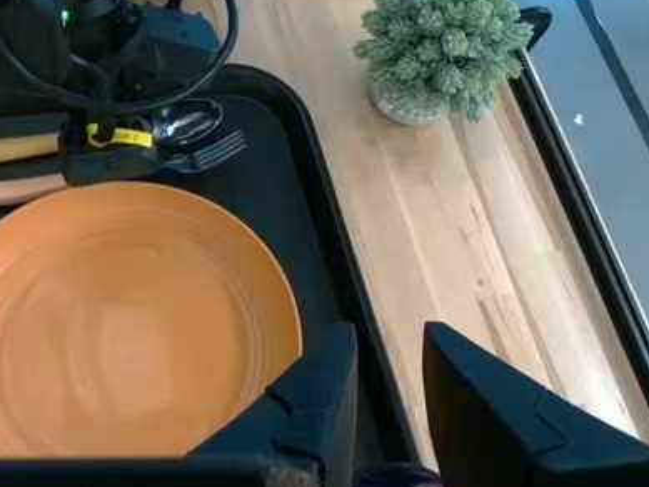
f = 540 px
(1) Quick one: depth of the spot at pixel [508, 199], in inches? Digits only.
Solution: 21.7
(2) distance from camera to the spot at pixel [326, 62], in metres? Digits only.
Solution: 0.556
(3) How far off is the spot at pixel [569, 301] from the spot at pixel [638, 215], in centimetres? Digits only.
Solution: 142.8
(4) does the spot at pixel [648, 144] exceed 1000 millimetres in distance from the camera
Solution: Yep.
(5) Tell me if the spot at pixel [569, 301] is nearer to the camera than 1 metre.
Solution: Yep.
